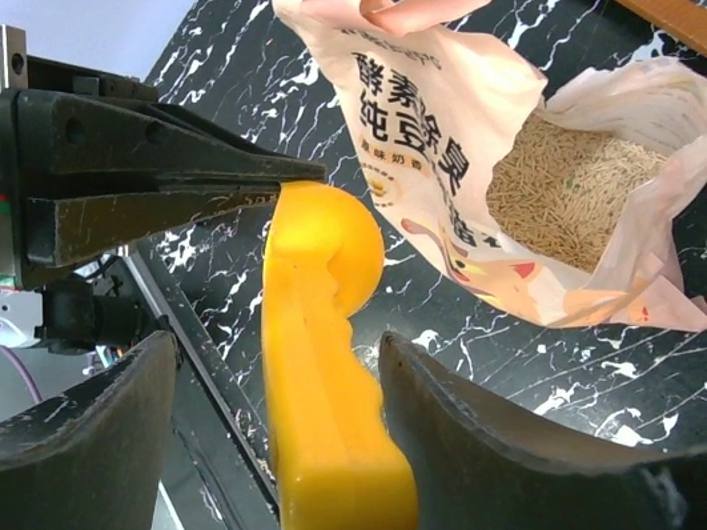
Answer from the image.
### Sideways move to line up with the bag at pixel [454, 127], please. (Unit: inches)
3.1 inches to the right

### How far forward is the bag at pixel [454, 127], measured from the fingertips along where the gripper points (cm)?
~12.3 centimetres

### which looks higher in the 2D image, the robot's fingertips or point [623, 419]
the robot's fingertips

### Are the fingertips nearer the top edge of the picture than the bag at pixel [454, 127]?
no

